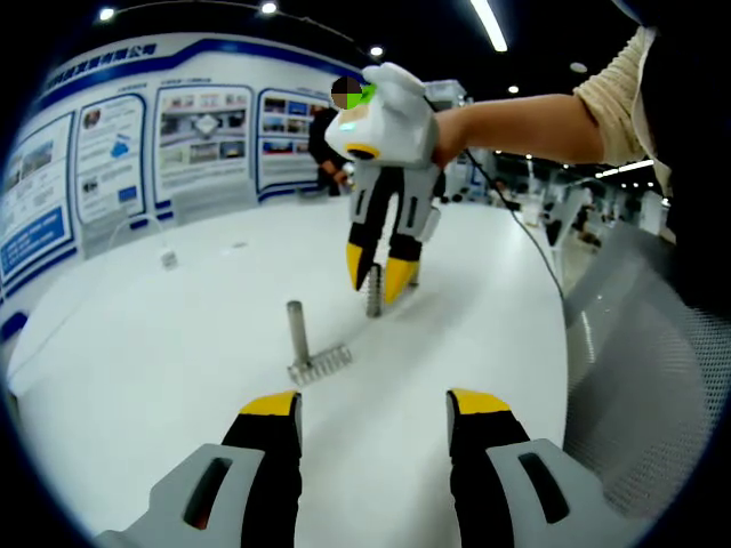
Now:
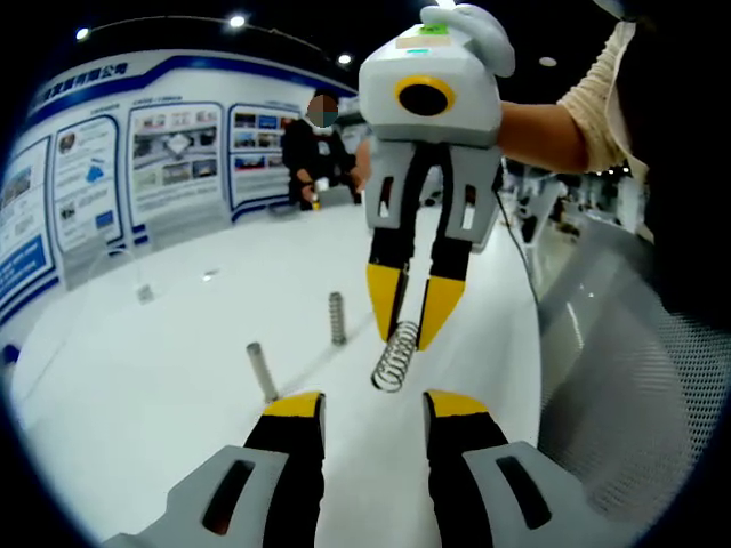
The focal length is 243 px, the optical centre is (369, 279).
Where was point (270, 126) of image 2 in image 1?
[299, 112]
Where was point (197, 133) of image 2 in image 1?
[225, 114]
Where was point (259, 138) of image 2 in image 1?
[289, 124]
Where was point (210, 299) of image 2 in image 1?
[237, 269]
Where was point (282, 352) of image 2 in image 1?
[312, 321]
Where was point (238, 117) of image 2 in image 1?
[267, 101]
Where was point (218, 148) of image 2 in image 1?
[247, 131]
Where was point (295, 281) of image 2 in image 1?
[325, 258]
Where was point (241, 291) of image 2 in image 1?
[269, 264]
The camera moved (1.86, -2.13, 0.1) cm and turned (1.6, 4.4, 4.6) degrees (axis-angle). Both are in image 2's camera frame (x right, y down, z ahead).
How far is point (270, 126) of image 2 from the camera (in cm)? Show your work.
Same point in image 1: (299, 112)
Lens distortion: too large to triangulate
Depth by eye ≈ 204.3 cm
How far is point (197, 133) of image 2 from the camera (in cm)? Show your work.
Same point in image 1: (225, 114)
Lens distortion: too large to triangulate
Depth by eye ≈ 142.8 cm
